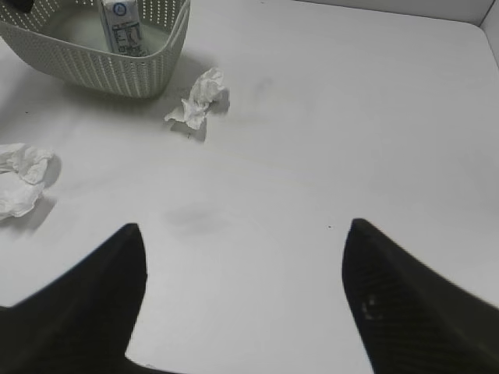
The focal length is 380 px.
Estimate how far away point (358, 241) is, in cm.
10.7
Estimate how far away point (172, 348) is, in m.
0.294
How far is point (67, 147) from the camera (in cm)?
42.6
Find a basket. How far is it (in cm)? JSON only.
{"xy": [118, 69], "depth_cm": 41.0}
